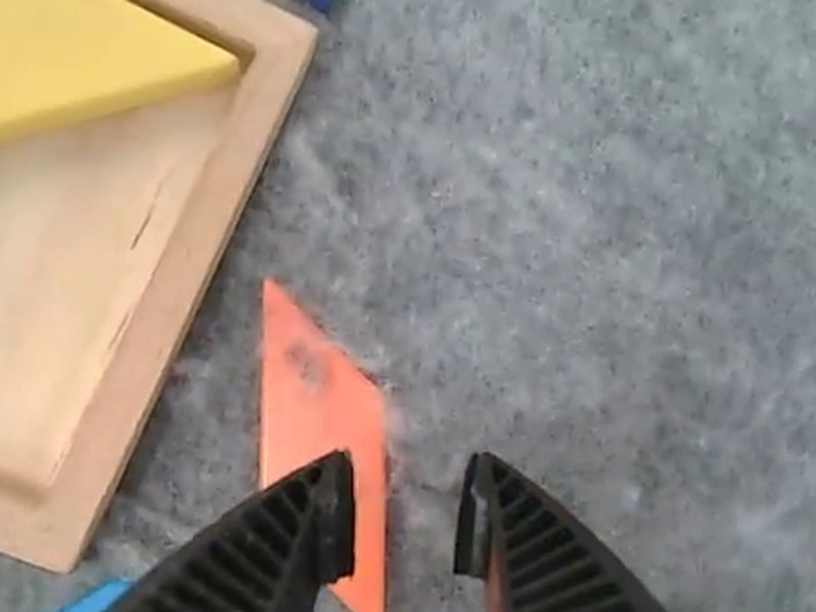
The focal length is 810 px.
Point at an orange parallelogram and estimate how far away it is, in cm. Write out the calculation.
Location: (317, 423)
Edges: (260, 455), (388, 457)
Span in pixels = √((388 − 260)² + (457 − 455)²) = 128 px
True span ≈ 2.5 cm
Depth = focal length × true span ÷ span in pixels = 810 × 2.5 ÷ 128 = 15.8 cm
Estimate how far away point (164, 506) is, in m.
0.164
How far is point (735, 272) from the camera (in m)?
0.195
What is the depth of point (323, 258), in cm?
17.5
